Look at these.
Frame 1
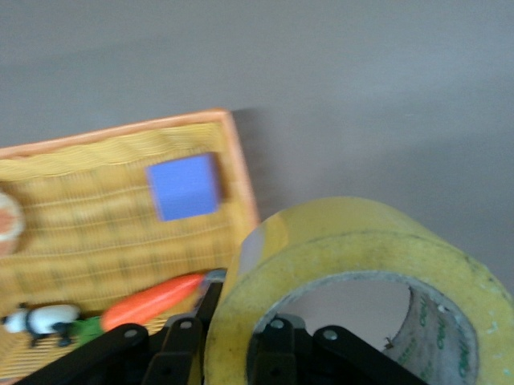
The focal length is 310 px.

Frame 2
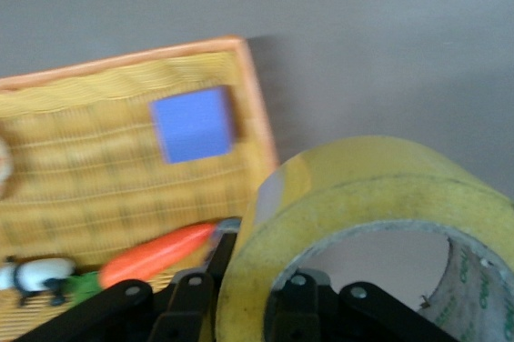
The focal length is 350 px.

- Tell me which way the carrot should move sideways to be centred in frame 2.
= right
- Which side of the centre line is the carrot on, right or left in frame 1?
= left
